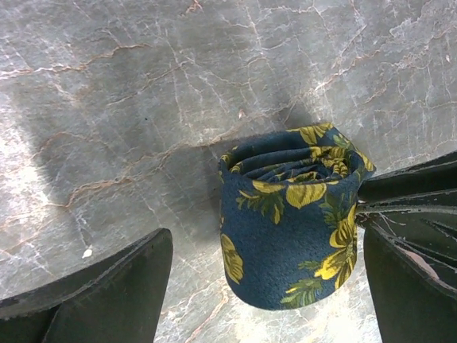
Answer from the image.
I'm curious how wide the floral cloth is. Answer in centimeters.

roughly 5.9 cm

